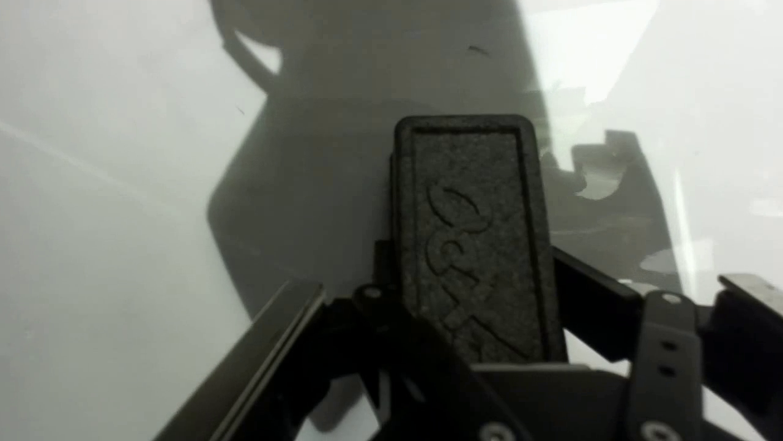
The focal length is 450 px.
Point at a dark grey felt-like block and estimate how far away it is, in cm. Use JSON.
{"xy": [468, 218], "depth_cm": 14.3}
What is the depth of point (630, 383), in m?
0.081
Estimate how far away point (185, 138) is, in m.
0.215
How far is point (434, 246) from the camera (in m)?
0.138
